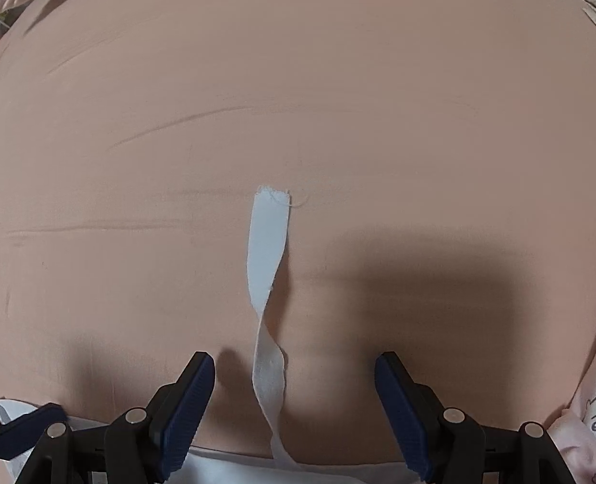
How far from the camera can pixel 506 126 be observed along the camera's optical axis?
0.441 feet

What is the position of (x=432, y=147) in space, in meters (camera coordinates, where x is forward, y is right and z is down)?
(0.135, 0.068, -0.050)

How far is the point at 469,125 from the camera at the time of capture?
136 millimetres

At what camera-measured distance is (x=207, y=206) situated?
0.454ft

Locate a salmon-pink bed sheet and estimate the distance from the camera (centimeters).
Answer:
(298,89), 14.7 centimeters

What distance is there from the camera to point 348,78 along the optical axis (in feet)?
0.480

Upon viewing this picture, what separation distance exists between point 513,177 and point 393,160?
0.235 ft

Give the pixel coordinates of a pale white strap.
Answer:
[269,281]

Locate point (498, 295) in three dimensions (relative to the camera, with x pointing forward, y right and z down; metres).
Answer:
(0.119, 0.099, 0.023)

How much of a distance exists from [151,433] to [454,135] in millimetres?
183

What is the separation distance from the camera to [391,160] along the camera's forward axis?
13.5cm

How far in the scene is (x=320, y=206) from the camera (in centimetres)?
13.5

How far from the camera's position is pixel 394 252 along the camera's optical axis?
12.8cm

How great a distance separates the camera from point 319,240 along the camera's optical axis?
0.132 m

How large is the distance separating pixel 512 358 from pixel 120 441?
168mm

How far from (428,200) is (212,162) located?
107 millimetres

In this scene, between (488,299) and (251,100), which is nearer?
(488,299)

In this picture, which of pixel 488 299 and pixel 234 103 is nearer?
pixel 488 299
